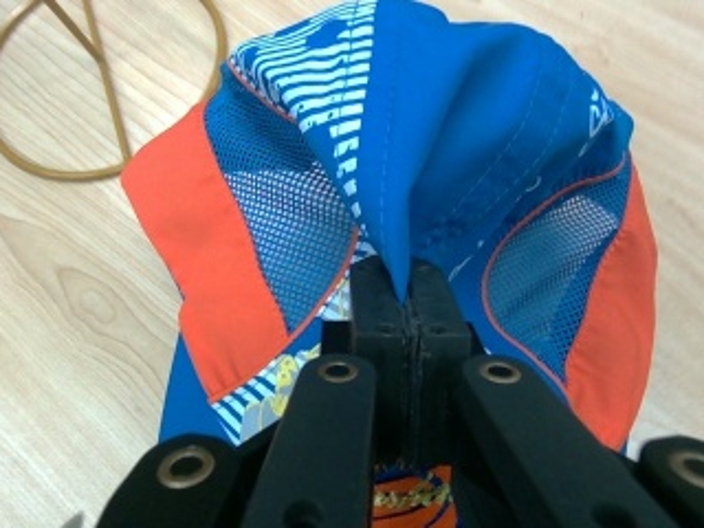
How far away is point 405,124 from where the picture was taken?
107mm

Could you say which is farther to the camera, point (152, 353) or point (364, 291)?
point (152, 353)

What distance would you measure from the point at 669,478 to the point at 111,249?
0.266 m

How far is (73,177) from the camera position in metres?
0.270

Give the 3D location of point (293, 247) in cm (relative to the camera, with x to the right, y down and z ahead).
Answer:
(-1.8, -0.5, 14.6)

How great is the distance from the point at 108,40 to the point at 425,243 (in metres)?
0.278

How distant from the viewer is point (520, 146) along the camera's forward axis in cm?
12.2

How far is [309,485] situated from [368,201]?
0.062 metres

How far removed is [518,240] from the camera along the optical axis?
0.481 ft

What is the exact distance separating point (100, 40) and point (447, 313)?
0.317 metres

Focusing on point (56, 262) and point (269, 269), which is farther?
point (56, 262)

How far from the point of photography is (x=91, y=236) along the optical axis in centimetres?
26.2

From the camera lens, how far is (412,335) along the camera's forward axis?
3.27 inches

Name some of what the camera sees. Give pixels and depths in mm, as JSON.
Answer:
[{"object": "cap", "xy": [458, 141], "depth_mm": 117}]

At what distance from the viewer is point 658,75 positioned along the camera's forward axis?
26.0 centimetres

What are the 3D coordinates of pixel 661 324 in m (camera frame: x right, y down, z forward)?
(0.144, 0.028, 0.221)

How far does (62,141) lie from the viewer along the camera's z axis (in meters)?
0.282

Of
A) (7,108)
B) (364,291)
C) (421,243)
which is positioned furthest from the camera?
(7,108)
